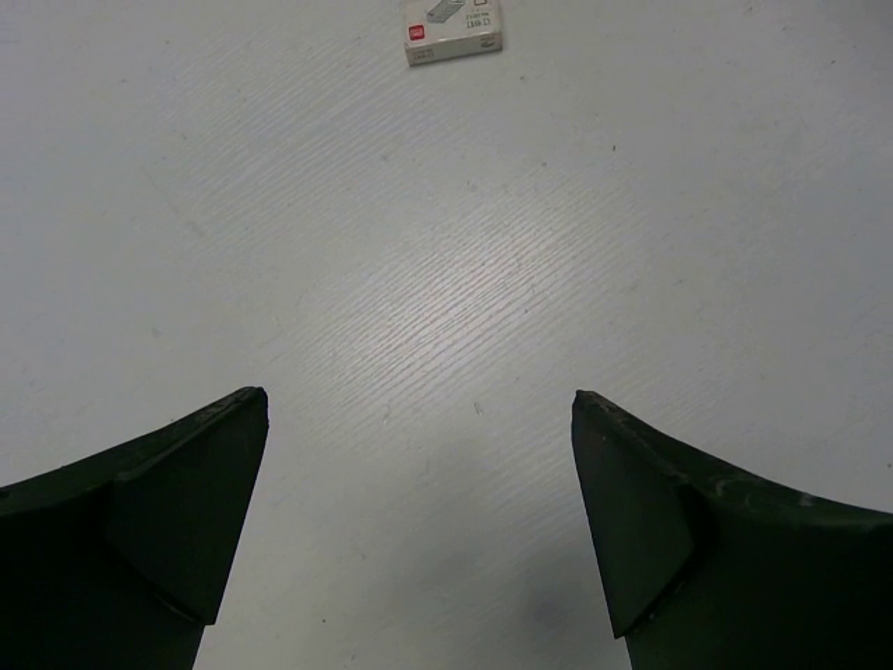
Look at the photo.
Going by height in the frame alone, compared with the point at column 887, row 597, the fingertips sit higher.
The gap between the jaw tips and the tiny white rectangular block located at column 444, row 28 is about 24.6 centimetres.
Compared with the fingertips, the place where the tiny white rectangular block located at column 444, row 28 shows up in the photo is higher.
